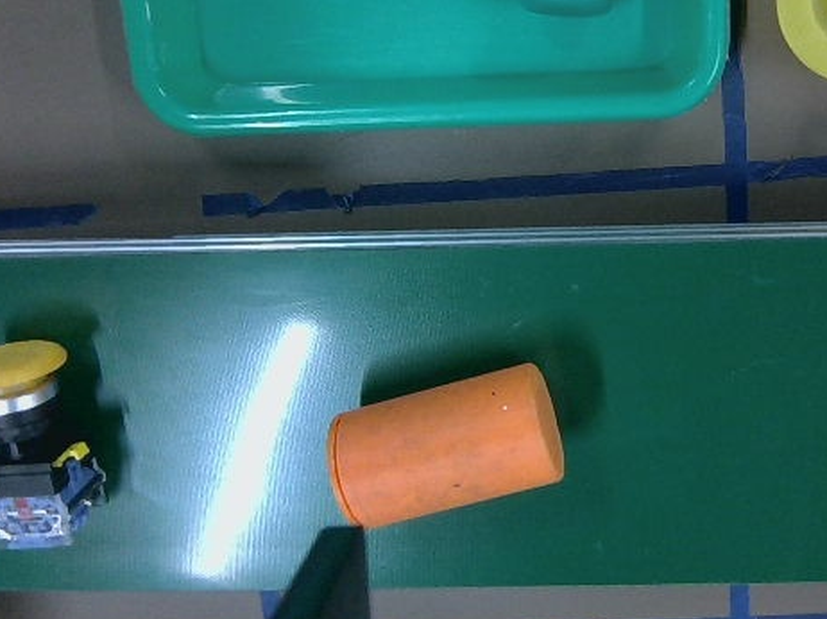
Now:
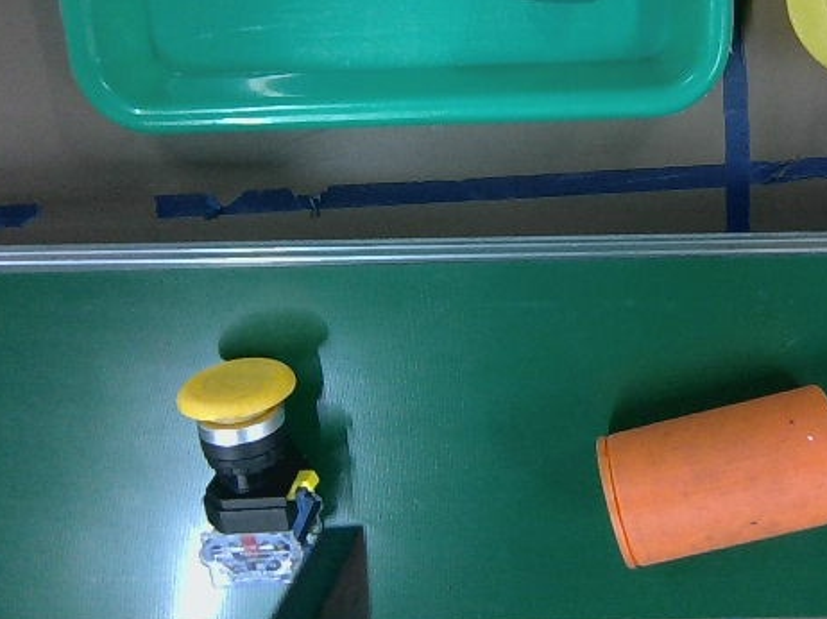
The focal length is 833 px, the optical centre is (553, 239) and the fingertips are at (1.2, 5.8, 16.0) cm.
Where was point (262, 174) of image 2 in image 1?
[300, 175]
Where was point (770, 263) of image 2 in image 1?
[757, 248]
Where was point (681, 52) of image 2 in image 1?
[682, 60]
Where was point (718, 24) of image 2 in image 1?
[716, 34]
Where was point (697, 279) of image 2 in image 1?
[691, 263]
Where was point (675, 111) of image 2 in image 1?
[677, 114]
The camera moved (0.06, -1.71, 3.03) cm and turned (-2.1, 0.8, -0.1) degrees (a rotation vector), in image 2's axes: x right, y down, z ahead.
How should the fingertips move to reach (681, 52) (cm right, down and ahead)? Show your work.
In image 1: (682, 60)
Lens distortion: small
With the camera's turn undone = (682, 60) rotated by (2.1, -0.8, 0.1) degrees = (672, 28)
Disparity in y = 28 - 52 = -24 px
Pixels from centre = 28 - 239 = -211 px
Depth = (focal length * move down - pixels from centre * move ahead) / disparity = (833 * (-1.71) - (-211) * 3.03) / (-24) = (-1424.43 - (-639.33)) / (-24) = -785.1 / (-24) = 32.7 cm
Right of the camera = (x - centre x) * depth / focal length = (681 - 553) * 32.7 / 833 = 5.0 cm
Down from the camera = (y - centre y) * depth / focal length = (52 - 239) * 32.7 / 833 = -7.3 cm
Offset = (right, down, depth) - fingertips = (5.0, -7.3, 32.7) - (1.2, 5.8, 16.0) = (3.8, -13.1, 16.7) cm
Would closing now pinch that exact spot? no
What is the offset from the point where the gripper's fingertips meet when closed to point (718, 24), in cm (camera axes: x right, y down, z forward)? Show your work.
In image 1: (716, 34)
Lens distortion: small
With the camera's turn undone = (716, 34) rotated by (2.1, -0.8, 0.1) degrees = (706, 2)
Disparity in y = 2 - 24 = -22 px
Pixels from centre = 2 - 239 = -237 px
Depth = (focal length * move down - pixels from centre * move ahead) / disparity = (833 * (-1.71) - (-237) * 3.03) / (-22) = (-1424.43 - (-718.11)) / (-22) = -706.32 / (-22) = 32.1 cm
Right of the camera = (x - centre x) * depth / focal length = (718 - 553) * 32.1 / 833 = 6.4 cm
Down from the camera = (y - centre y) * depth / focal length = (24 - 239) * 32.1 / 833 = -8.3 cm
Offset = (right, down, depth) - fingertips = (6.4, -8.3, 32.1) - (1.2, 5.8, 16.0) = (5.2, -14.1, 16.1) cm
Would closing now pinch that exact spot? no
